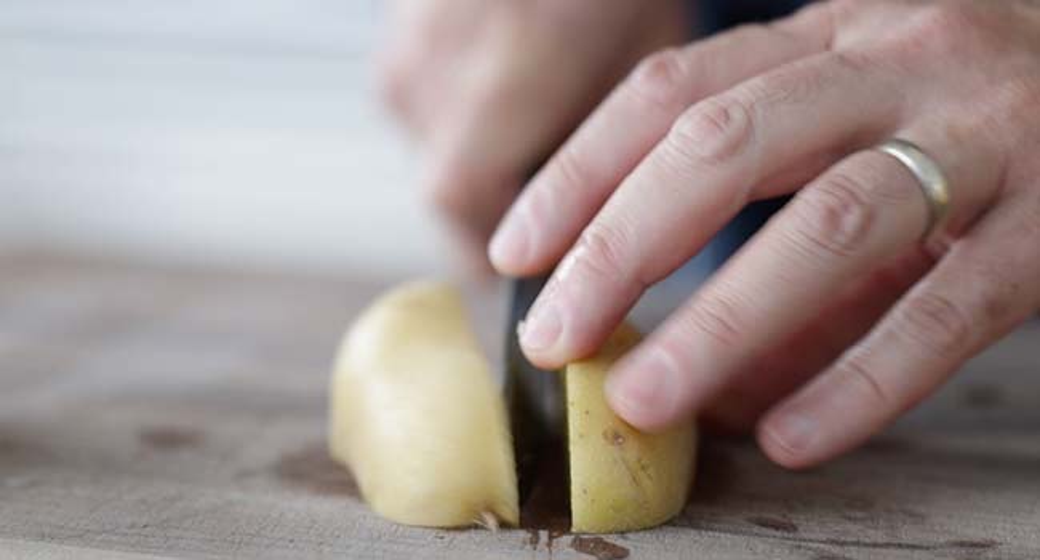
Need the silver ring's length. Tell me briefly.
Measured end to end, the silver ring is approximately 19 mm.

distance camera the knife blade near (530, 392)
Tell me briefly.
The estimated depth of the knife blade near (530, 392) from the camera is 426 mm.

